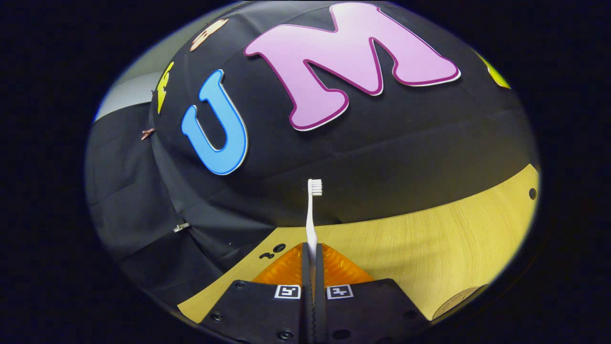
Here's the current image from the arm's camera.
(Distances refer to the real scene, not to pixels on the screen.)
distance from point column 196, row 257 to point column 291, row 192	32.6 inches
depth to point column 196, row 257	24.5 inches
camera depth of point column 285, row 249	18.0 inches
